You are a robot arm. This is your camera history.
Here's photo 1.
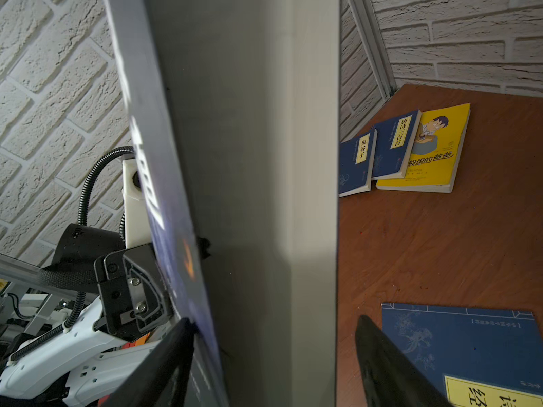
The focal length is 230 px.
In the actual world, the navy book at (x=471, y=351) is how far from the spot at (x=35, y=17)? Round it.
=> Around 91 centimetres.
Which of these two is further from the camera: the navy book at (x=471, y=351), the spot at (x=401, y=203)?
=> The spot at (x=401, y=203).
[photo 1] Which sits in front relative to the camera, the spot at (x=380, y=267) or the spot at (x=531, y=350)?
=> The spot at (x=531, y=350).
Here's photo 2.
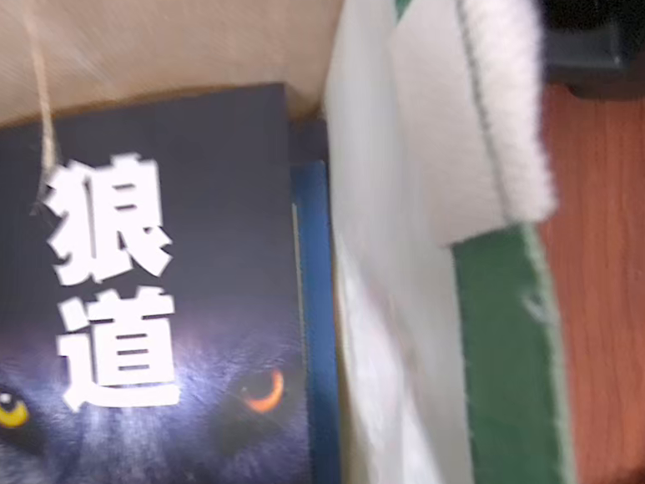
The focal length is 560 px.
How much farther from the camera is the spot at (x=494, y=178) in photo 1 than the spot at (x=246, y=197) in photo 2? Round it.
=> 17 centimetres.
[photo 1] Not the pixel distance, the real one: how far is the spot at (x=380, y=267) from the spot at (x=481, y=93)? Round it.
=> Around 42 centimetres.
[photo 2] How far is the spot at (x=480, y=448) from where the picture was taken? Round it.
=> Around 11 centimetres.
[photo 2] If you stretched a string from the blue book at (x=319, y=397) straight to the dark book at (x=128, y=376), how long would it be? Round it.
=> Around 8 centimetres.
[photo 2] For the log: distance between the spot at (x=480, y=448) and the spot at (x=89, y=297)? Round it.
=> Around 15 centimetres.
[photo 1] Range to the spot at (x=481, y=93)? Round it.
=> Around 48 centimetres.
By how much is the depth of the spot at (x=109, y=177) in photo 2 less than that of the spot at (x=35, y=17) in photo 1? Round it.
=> 24 centimetres.
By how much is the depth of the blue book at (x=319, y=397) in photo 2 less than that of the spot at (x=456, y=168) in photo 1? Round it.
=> 22 centimetres.
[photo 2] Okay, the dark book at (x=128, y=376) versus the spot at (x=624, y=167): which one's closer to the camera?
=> The dark book at (x=128, y=376).
